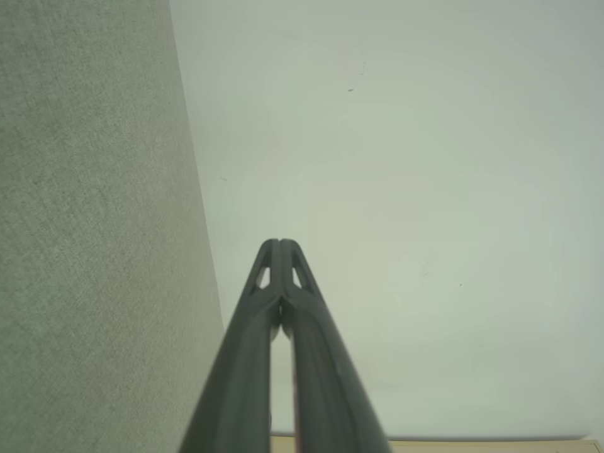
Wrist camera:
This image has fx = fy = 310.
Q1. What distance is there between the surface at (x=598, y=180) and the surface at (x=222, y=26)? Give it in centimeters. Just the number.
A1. 71

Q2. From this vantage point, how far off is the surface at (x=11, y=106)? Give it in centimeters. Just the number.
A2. 13

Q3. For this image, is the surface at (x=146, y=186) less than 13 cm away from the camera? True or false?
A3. false

